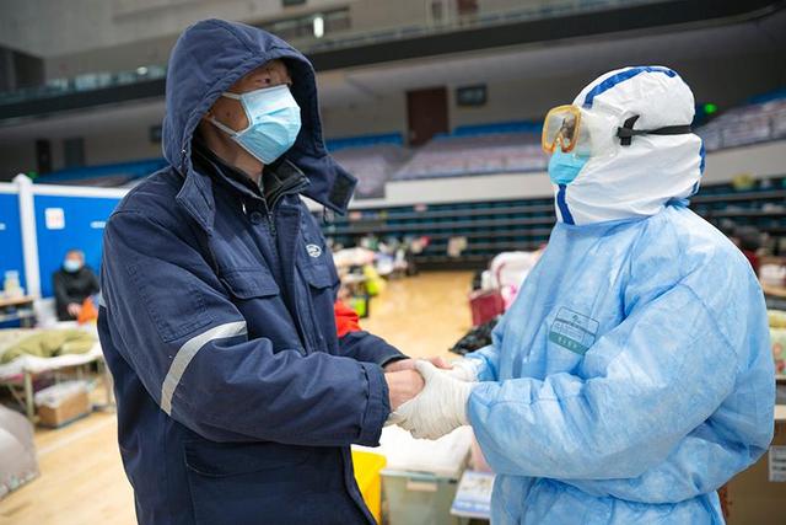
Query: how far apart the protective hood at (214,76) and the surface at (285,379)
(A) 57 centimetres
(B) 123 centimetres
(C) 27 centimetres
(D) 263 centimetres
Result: A
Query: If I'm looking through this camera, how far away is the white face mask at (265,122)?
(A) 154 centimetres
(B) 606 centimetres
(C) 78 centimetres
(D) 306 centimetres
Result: A
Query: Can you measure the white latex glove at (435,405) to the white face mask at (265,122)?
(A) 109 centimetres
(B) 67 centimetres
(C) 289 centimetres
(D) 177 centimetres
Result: B
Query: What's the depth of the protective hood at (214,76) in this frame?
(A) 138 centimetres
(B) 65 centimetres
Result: A
